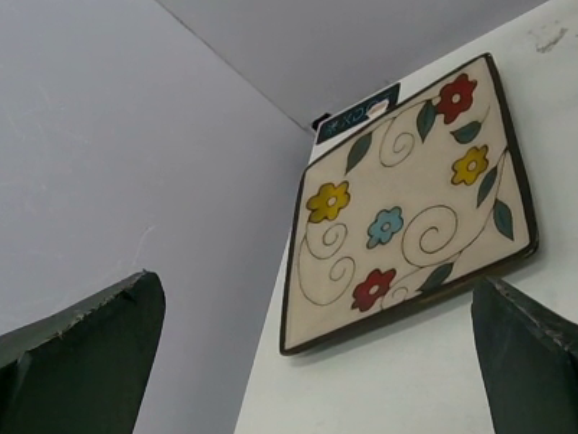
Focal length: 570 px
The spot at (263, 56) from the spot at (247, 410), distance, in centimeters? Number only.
36.1
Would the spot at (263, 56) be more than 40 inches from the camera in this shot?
No
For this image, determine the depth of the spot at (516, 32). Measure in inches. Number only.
18.1
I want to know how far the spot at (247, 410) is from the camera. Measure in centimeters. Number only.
44.7
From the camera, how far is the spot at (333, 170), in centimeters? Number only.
53.1
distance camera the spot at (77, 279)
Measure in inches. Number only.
17.7
